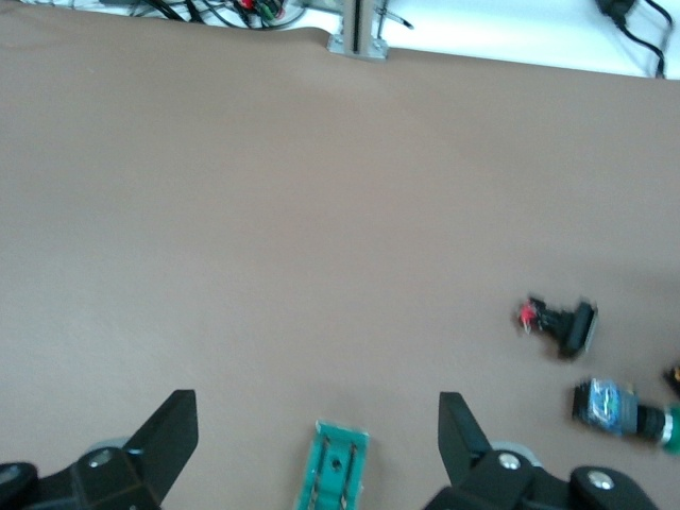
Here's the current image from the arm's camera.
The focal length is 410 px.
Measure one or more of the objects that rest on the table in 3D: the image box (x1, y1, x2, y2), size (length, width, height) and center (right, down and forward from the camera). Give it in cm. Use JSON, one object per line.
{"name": "black plastic connector", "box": [520, 298, 598, 358], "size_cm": [6.3, 5.0, 3.5], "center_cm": [20.7, 6.3, 39.0]}

